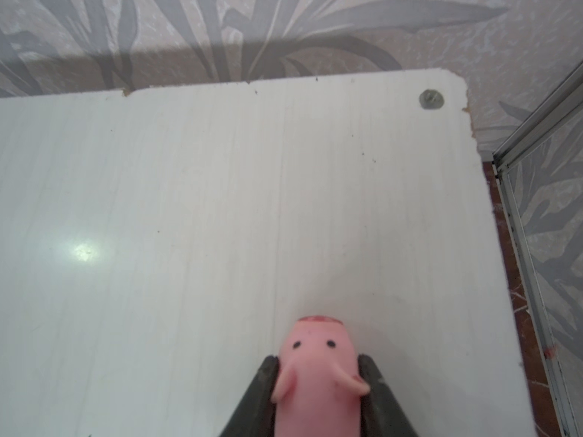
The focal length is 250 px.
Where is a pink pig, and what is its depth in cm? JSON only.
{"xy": [320, 388], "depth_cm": 7.7}
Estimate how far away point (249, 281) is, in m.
0.113
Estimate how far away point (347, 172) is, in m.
0.124
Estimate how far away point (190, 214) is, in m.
0.125
